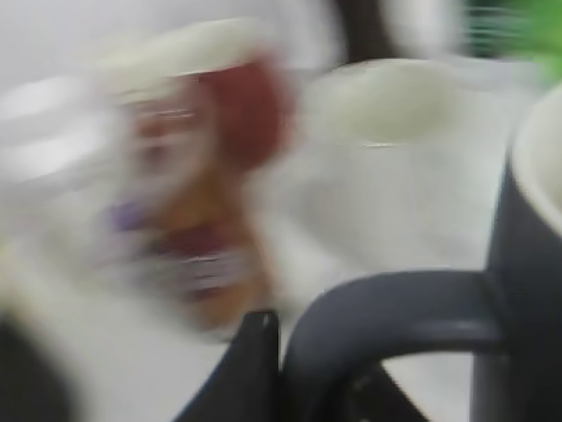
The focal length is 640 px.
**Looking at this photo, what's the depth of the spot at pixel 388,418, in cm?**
It's roughly 8.2 centimeters from the lens.

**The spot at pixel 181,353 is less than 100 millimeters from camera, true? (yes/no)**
no

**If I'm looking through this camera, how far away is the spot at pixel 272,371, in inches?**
It's roughly 3.7 inches from the lens.

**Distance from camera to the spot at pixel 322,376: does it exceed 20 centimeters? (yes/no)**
no

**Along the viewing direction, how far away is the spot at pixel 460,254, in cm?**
The spot at pixel 460,254 sits about 33.3 centimeters away.

